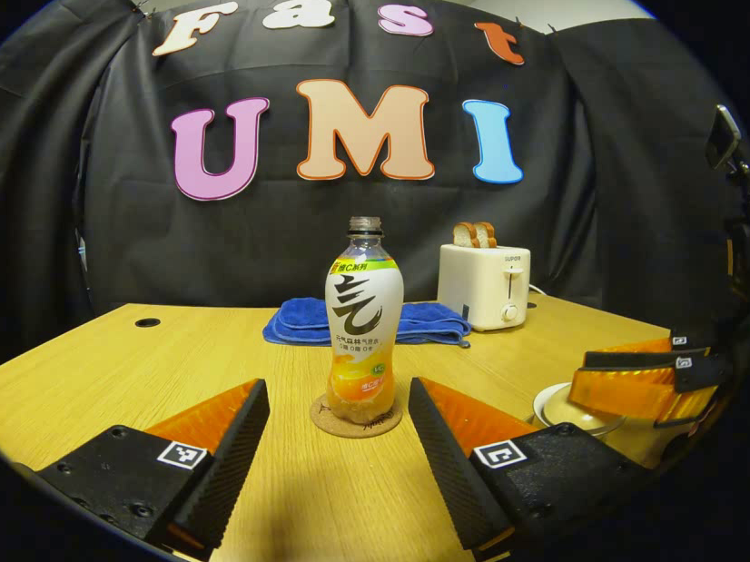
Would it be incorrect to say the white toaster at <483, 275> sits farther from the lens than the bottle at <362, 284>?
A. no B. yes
A
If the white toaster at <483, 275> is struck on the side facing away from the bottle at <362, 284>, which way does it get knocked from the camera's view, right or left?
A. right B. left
B
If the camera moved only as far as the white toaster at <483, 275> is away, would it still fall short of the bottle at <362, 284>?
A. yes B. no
B
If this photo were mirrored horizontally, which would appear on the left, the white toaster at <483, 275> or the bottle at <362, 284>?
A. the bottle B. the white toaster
B
